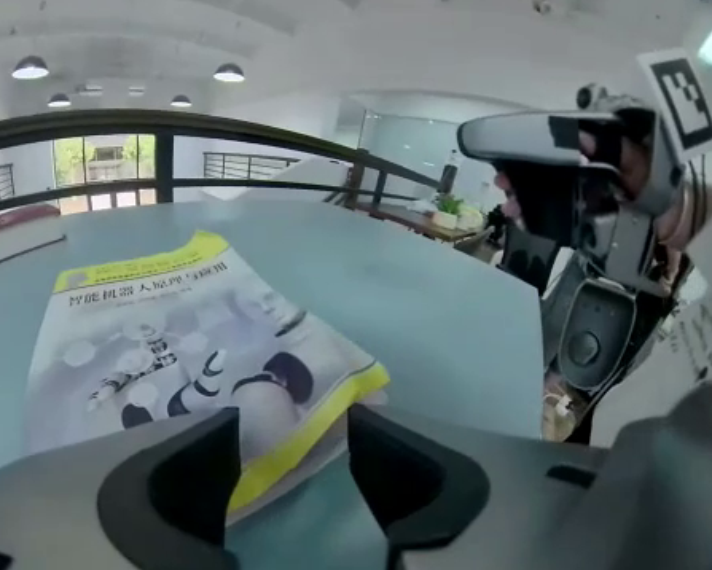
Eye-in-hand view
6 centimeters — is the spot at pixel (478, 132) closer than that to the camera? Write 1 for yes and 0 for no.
0
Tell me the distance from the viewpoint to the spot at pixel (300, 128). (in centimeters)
Roughly 421.8 centimeters.
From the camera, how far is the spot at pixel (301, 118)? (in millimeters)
4135 millimeters or so.
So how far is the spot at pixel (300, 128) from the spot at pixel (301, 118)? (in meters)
About 0.193 meters, straight-line.
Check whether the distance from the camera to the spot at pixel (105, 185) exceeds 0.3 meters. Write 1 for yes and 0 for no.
1
